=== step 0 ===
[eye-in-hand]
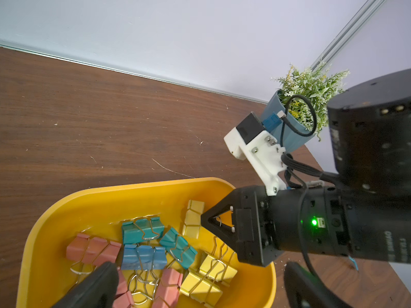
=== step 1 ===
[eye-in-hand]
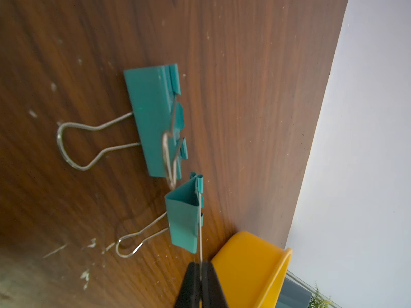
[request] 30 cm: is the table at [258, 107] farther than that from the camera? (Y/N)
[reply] N
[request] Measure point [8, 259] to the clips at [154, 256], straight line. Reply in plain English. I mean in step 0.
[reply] Measured in 3D, the distance from point [8, 259] to the clips at [154, 256] is 15 cm.
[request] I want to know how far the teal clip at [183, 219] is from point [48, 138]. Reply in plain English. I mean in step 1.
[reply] Going straight from the teal clip at [183, 219] to point [48, 138] covers 8 cm.
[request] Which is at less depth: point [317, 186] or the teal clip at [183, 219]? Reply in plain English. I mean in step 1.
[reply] For point [317, 186] versus the teal clip at [183, 219], closer to the camera is the teal clip at [183, 219].
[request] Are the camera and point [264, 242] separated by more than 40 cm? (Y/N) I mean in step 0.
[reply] N
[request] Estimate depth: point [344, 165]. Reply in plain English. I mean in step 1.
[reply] From the lens, point [344, 165] is about 44 cm away.
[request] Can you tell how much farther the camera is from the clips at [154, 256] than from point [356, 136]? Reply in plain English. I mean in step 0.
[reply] The camera's distance to the clips at [154, 256] is greater than its distance to point [356, 136] by 11 cm.
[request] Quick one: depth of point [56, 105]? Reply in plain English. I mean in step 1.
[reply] In camera coordinates, point [56, 105] has a depth of 6 cm.
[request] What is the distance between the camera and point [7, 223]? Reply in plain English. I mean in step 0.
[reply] From where the picture was taken, point [7, 223] is about 18 cm away.
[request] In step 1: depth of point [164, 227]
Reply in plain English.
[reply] The picture puts point [164, 227] at a depth of 13 cm.
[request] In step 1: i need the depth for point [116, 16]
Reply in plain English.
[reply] The camera depth at point [116, 16] is 7 cm.
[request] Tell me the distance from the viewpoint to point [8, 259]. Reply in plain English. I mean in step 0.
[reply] The distance from the camera to point [8, 259] is 16 cm.
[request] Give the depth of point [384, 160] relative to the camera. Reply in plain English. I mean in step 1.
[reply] From the lens, point [384, 160] is about 39 cm away.
